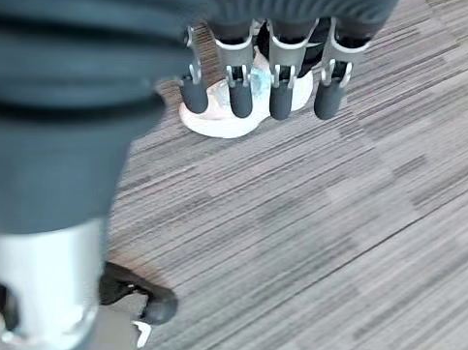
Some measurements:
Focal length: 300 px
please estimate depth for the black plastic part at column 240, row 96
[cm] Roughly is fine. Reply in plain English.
18 cm from the camera.
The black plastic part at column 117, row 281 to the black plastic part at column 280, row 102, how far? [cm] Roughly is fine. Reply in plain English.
I'd say 44 cm.
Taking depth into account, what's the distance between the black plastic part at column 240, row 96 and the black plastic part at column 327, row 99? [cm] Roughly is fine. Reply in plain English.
My estimate is 5 cm.
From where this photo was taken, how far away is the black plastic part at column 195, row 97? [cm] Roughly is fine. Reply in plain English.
15 cm.
